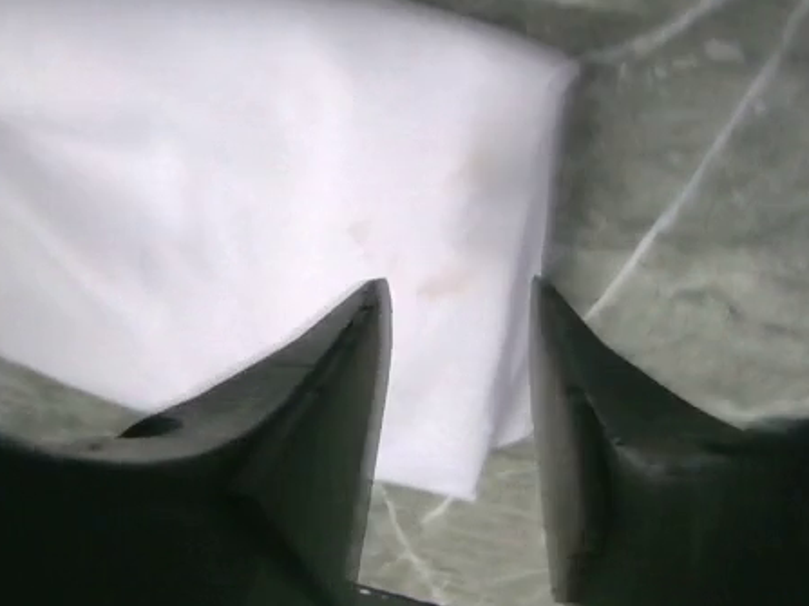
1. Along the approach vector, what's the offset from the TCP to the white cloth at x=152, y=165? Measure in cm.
About 7.2 centimeters.
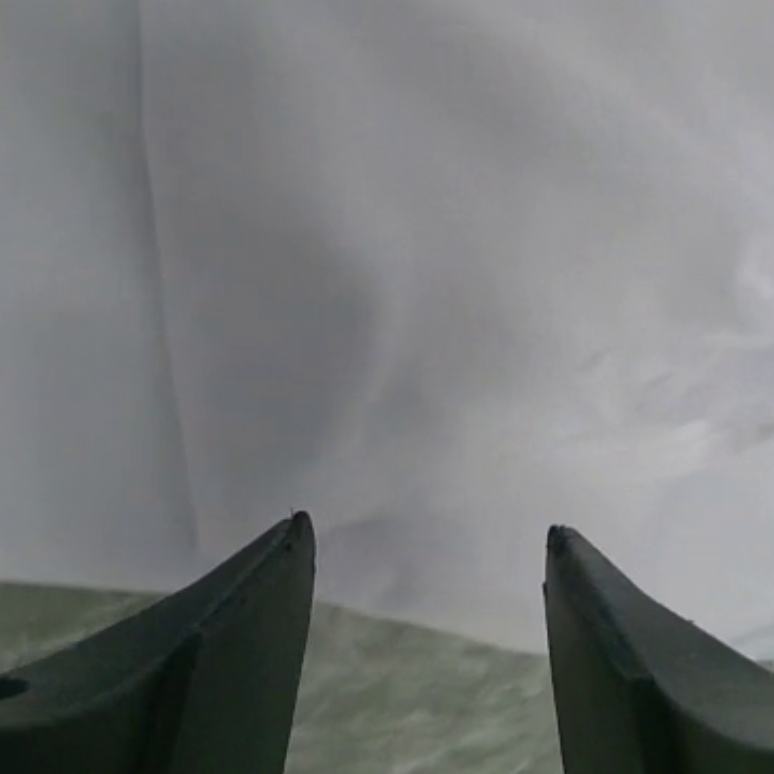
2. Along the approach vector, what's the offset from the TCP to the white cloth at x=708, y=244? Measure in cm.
About 9.7 centimeters.
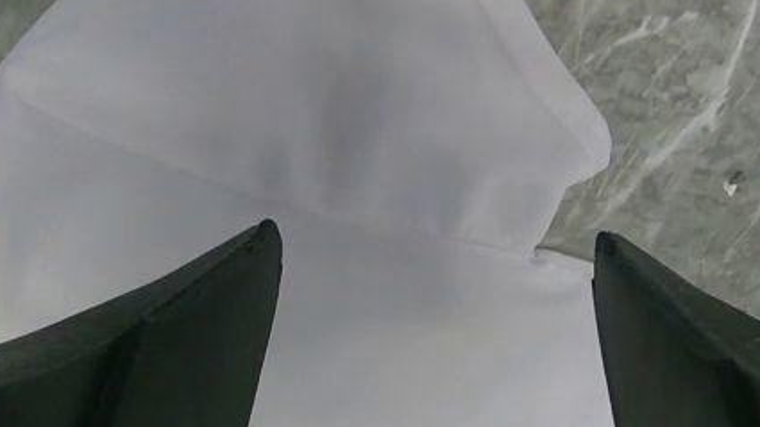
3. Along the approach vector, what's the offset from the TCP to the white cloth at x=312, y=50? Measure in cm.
About 8.6 centimeters.
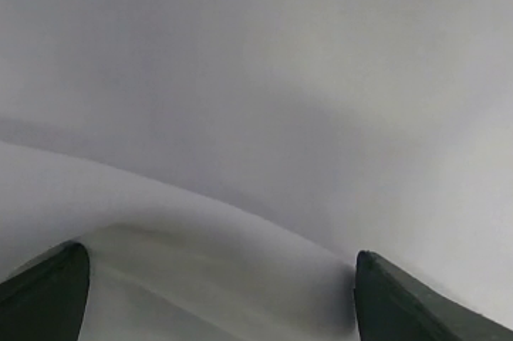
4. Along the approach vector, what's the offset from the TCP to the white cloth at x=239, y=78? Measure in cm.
About 3.4 centimeters.
